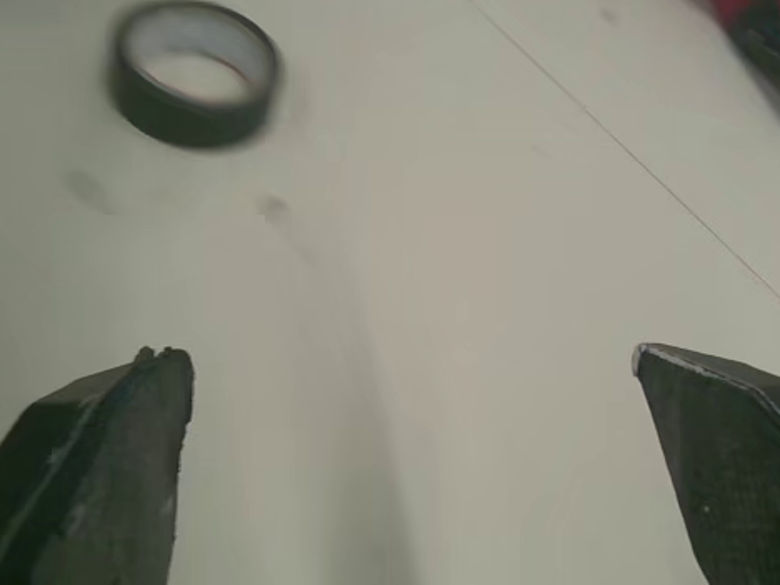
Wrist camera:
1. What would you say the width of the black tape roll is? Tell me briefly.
From the image, the width of the black tape roll is estimated at 0.048 metres.
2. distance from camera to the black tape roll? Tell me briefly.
Seen from the camera, the black tape roll lies at a depth of 0.208 metres.
